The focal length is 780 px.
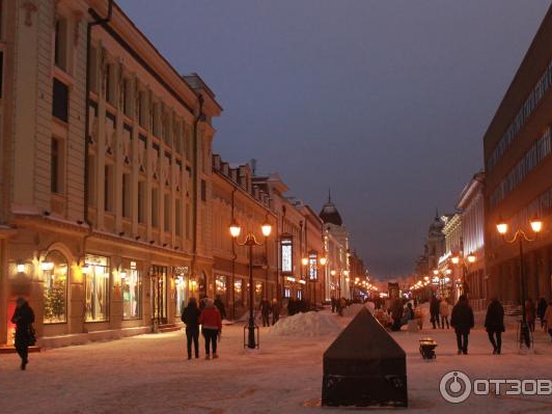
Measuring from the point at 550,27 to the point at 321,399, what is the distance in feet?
121

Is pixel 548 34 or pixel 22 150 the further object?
pixel 548 34

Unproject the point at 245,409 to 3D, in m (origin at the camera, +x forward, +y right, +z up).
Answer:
(11.44, -0.45, -2.96)

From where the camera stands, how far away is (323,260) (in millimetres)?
74899

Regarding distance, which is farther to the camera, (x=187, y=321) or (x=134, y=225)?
(x=134, y=225)

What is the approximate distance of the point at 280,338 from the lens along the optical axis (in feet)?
102

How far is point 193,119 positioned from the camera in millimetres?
44076

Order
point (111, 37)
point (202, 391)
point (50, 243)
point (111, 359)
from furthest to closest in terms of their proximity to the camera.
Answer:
point (111, 37), point (50, 243), point (111, 359), point (202, 391)

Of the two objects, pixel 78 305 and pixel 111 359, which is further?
pixel 78 305

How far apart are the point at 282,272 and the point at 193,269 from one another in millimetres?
31231

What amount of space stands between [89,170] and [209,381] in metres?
15.9

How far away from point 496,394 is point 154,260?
2552 cm

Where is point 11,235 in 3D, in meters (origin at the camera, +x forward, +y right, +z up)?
(22.89, -7.71, -0.82)

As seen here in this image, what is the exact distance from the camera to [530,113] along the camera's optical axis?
51.2 metres

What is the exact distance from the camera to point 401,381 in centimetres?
1123

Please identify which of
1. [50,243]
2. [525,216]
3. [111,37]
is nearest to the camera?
[50,243]

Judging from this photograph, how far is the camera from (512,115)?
196ft

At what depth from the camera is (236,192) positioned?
5500 centimetres

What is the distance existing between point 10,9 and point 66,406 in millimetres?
15568

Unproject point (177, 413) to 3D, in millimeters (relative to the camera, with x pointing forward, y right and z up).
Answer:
(11240, -1409, -2968)

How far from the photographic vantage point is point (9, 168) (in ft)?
76.2

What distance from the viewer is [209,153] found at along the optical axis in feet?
152

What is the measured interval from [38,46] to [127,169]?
9.79 meters
